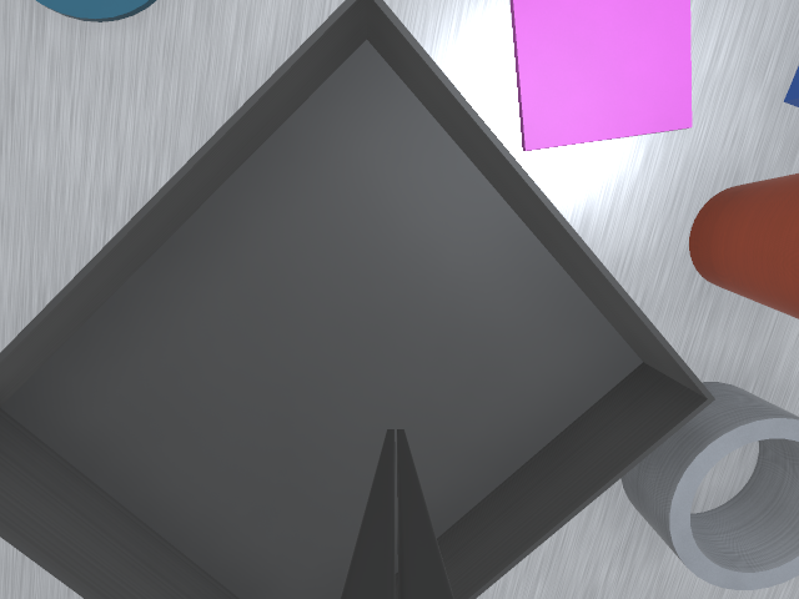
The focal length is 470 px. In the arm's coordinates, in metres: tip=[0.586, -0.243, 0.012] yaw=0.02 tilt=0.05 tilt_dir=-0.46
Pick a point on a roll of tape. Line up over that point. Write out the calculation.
Roll of tape: at (742, 524)
Going straight down, the gripper lands at: (385, 345)
Offset right in the picture ≈ 0.207 m
Offset up in the picture ≈ -0.109 m
Picture right, in the arm's axes = (cos(yaw), sin(yaw)) = (cos(0.02), sin(0.02)) = (1.000, 0.020)
Picture up, in the arm's axes = (-sin(yaw), cos(yaw)) = (-0.020, 1.000)
Move = offset right × picture right + offset up × picture up = 0.207 × (1.000, 0.020) + (-0.109) × (-0.020, 1.000) = (0.209, -0.105) m
Target = tip + move = (0.586, -0.243) + (0.209, -0.105) = (0.795, -0.348) m
Distance to move = √(0.209² + (-0.105)²) = 0.234 m
Lined up to begin with (within 0.02 m)? 0.234 ≥ 0.02, so no
